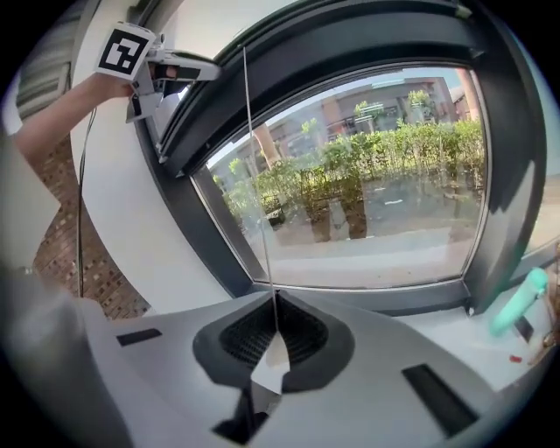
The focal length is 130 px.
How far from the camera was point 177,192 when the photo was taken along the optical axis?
1.294ft

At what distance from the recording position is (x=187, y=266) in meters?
0.437

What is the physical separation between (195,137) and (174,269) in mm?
441

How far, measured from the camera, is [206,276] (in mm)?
492

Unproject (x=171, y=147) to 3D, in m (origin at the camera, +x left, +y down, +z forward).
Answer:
(0.309, -0.225, 0.284)

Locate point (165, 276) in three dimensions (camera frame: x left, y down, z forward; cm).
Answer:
(40.7, 18.4, 37.0)

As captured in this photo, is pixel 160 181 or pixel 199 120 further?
pixel 160 181

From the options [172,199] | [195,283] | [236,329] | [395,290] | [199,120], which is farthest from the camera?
[195,283]

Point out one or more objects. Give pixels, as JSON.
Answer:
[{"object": "thin pale cord", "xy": [255, 174]}]

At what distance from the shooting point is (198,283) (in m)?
0.461

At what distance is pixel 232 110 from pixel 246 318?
303mm

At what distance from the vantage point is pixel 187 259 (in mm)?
440

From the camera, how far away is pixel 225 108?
0.193 m

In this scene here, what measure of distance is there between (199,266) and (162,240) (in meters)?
0.177

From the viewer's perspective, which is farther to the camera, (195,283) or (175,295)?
(195,283)

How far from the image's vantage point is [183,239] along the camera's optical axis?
43.2 cm

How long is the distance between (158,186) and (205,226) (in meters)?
0.223

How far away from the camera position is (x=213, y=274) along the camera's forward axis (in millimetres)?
499
